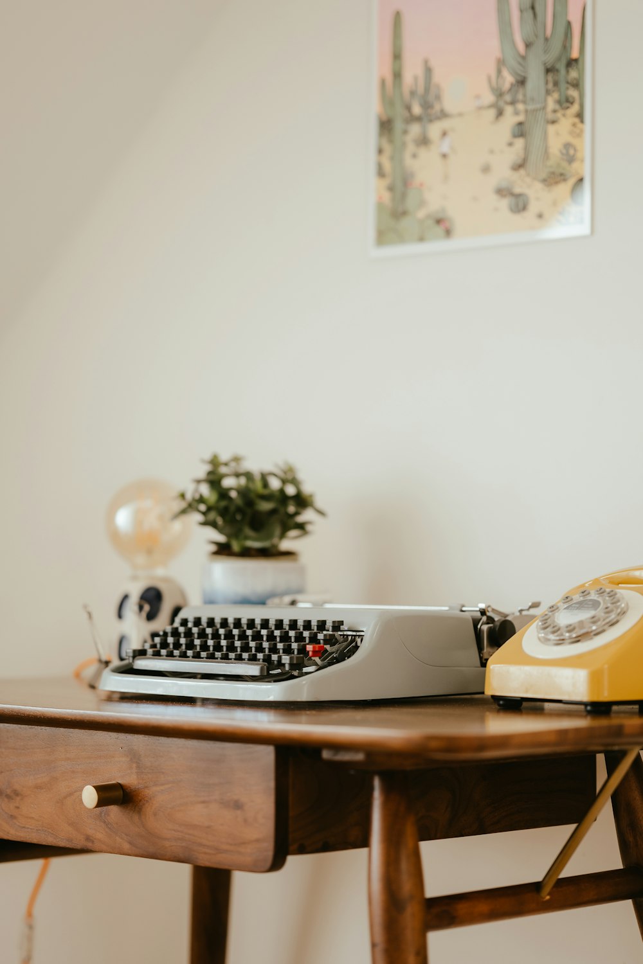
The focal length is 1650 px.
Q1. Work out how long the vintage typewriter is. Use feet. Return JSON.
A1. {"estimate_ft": 1.2}

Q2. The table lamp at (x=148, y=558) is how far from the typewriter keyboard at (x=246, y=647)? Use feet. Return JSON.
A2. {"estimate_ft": 1.3}

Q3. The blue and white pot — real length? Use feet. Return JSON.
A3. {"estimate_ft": 0.3}

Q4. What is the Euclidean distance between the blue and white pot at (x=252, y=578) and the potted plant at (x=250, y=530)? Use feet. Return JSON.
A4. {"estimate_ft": 0.2}

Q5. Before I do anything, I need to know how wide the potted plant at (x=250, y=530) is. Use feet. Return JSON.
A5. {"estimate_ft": 0.5}

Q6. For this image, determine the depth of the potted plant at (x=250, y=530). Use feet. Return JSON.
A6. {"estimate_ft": 5.7}

